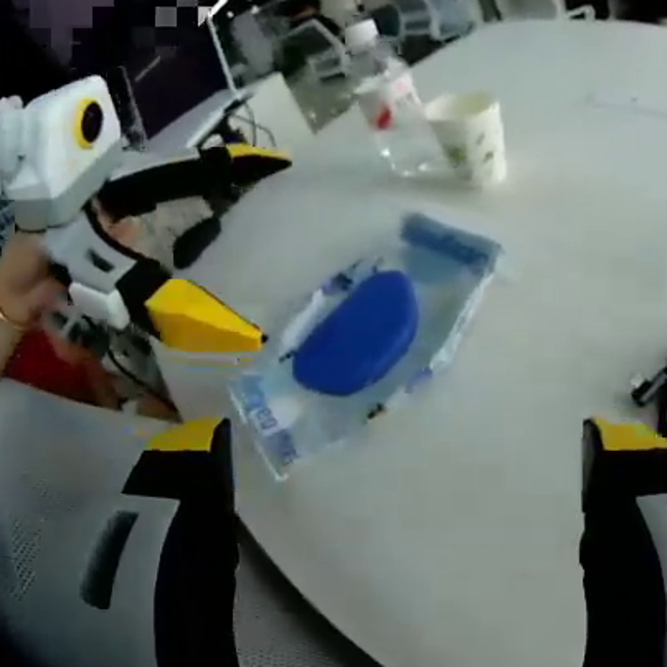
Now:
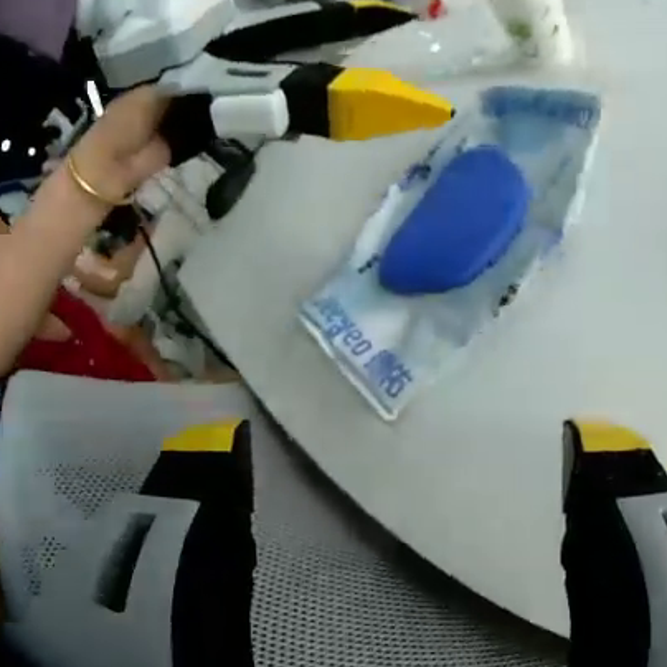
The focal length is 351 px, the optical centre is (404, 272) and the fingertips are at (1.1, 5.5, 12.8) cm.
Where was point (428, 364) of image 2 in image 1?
[311, 448]
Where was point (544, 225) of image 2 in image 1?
[419, 357]
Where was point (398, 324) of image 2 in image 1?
[298, 411]
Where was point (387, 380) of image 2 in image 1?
[281, 452]
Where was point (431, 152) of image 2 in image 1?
[353, 266]
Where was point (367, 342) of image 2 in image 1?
[273, 420]
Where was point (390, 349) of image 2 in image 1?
[288, 429]
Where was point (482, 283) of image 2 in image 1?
[362, 395]
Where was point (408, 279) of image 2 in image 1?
[311, 378]
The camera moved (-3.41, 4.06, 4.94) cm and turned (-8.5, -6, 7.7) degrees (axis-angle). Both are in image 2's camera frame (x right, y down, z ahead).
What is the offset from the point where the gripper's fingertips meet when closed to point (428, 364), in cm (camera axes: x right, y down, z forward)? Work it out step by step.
In image 1: (311, 448)
Lens distortion: too large to triangulate
Depth by eye ≈ 16.1 cm
Right of the camera = (x - centre x) · depth / focal length = (428 - 404) · 16.1 / 351 = 1.1 cm
Down from the camera = (y - centre y) · depth / focal length = (364 - 272) · 16.1 / 351 = 4.2 cm
Offset = (right, down, depth) - fingertips = (1.1, 4.2, 16.1) - (1.1, 5.5, 12.8) = (0.0, -1.3, 3.3) cm
Between the fingers? no
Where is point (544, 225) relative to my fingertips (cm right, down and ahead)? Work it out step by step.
In image 1: (419, 357)
Lens distortion: too large to triangulate
Depth by eye ≈ 16.3 cm
Right of the camera ≈ 6.9 cm
Down from the camera ≈ -2.4 cm
Offset = (right, down, depth) - fingertips = (6.9, -2.4, 16.3) - (1.1, 5.5, 12.8) = (5.8, -7.9, 3.5) cm
Between the fingers? no
